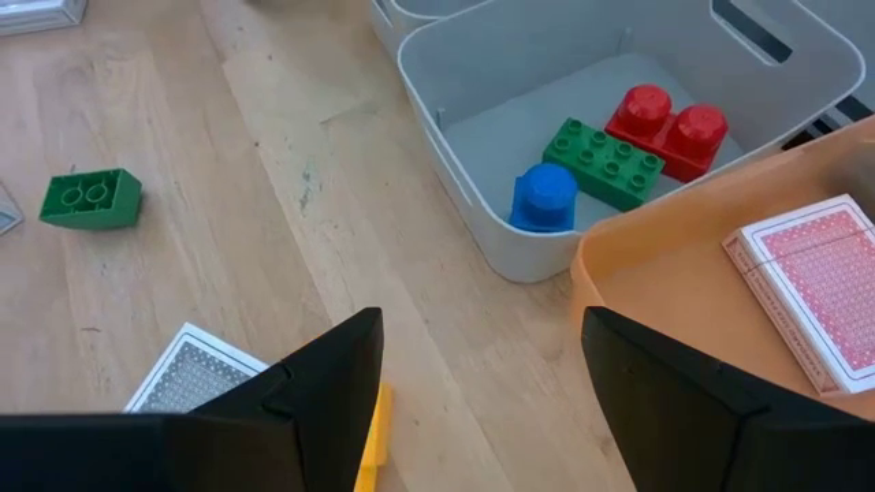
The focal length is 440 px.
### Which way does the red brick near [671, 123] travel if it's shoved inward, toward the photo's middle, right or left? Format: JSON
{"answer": "left"}

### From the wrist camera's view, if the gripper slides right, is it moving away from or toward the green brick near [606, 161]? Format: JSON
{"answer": "toward"}

